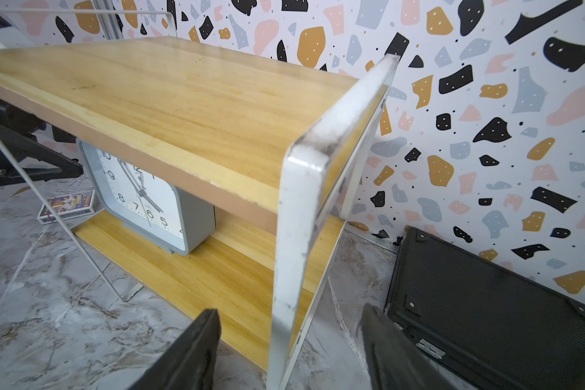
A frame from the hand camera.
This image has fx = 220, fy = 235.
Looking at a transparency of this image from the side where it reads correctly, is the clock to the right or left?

left

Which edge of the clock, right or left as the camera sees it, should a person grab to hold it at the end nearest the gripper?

right

